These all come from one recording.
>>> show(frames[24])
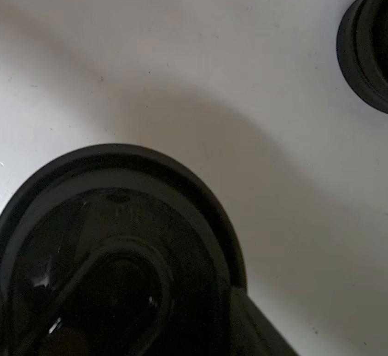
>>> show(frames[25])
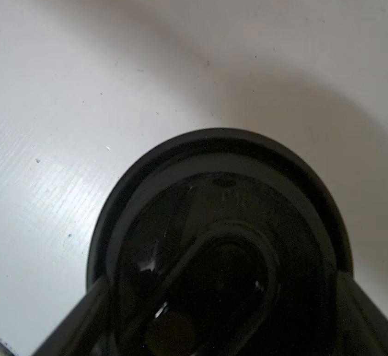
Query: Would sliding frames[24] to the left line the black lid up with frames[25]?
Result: No.
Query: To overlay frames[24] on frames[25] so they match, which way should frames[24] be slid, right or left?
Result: Right.
